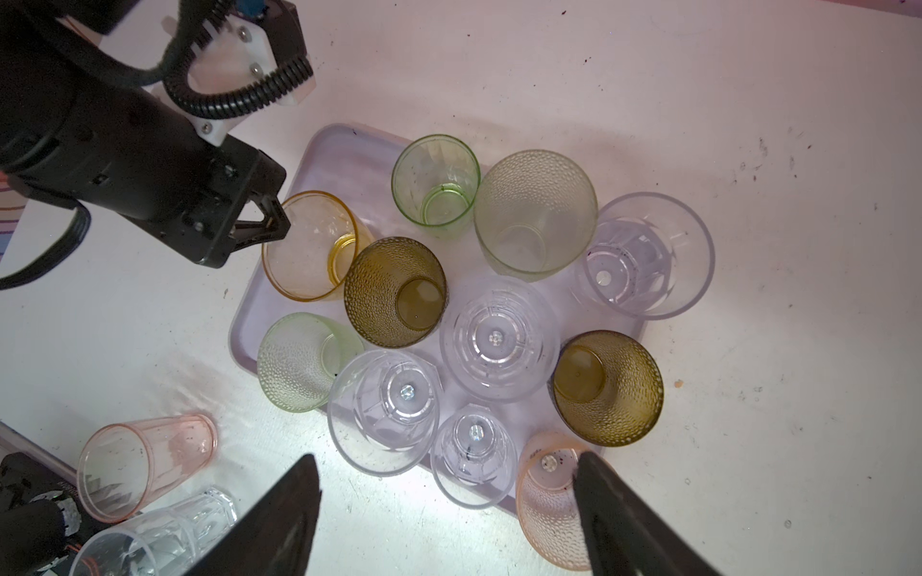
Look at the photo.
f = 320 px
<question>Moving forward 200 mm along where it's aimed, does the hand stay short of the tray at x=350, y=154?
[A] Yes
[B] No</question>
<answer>A</answer>
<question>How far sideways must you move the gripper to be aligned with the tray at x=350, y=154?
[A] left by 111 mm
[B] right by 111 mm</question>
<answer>A</answer>
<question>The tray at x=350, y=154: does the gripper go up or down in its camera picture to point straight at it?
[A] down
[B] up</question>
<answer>B</answer>
